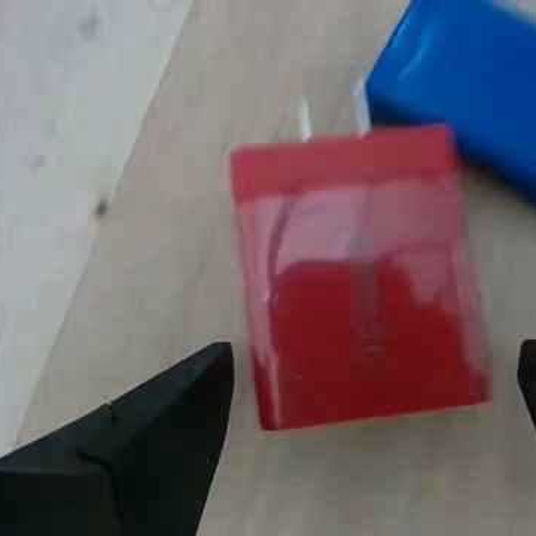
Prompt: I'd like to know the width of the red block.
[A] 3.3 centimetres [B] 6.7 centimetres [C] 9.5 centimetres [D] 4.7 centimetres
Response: [D] 4.7 centimetres

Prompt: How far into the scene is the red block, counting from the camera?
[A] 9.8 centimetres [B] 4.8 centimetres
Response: [A] 9.8 centimetres

